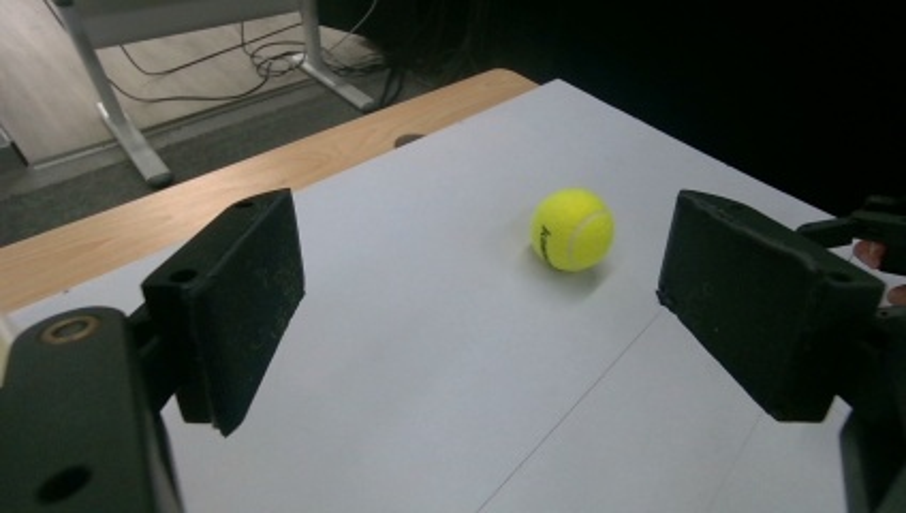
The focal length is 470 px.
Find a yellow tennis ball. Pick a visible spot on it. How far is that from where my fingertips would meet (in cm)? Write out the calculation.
Where the fingertips would meet: at (473, 236), depth ≈ 10.8 cm
Yellow tennis ball: at (573, 219), depth ≈ 35.2 cm
Forward = object depth − fingertip depth = 35.2 − 10.8 = 24.4 cm
Right of the fingertips ≈ 8.7 cm
Down from the fingertips ≈ -2.4 cm
Total distance = √(forward² + right² + down²) = √(24.4² + 8.7² + (-2.4)²) = 26.0 cm
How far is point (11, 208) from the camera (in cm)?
129.3
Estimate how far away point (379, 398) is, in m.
0.296
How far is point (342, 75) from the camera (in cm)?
202.9
